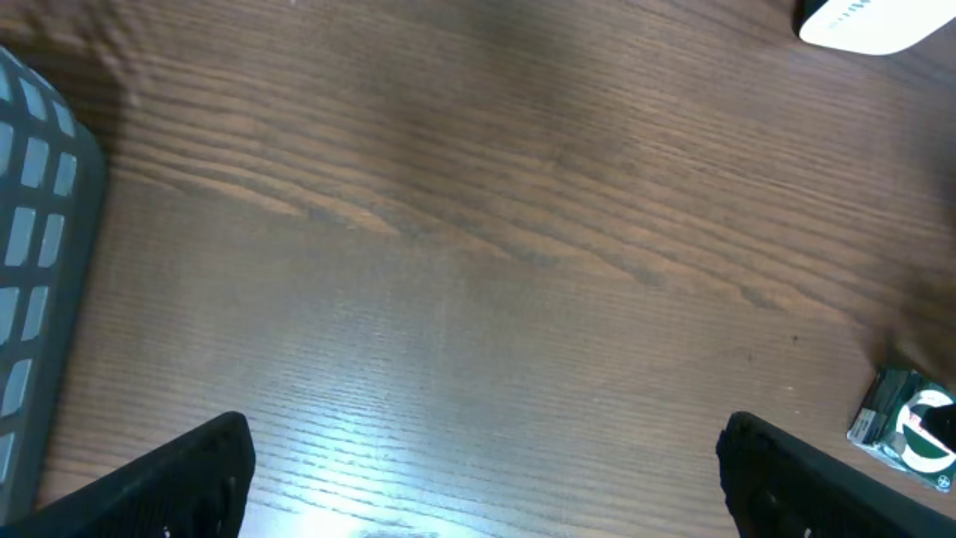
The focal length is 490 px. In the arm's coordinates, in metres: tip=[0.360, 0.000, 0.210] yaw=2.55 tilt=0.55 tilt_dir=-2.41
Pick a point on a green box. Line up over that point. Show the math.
Green box: pixel (888, 432)
Going straight down, the gripper lands at: (426, 347)
Error right in the image ≈ 0.316 m
Error up in the image ≈ -0.056 m
Image right, in the arm's axes = (cos(yaw), sin(yaw)) = (cos(2.55), sin(2.55)) = (-0.830, 0.558)
Image up, in the arm's axes = (-sin(yaw), cos(yaw)) = (-0.558, -0.830)
Move = error right × image right + error up × image up = 0.316 × (-0.830, 0.558) + (-0.056) × (-0.558, -0.830) = (-0.231, 0.223) m
Target = tip + move = (0.360, 0.000) + (-0.231, 0.223) = (0.129, 0.223) m
Length of the move = √((-0.231)² + 0.223²) = 0.321 m
Already lined up (within 0.02 m)? 0.321 ≥ 0.02, so no
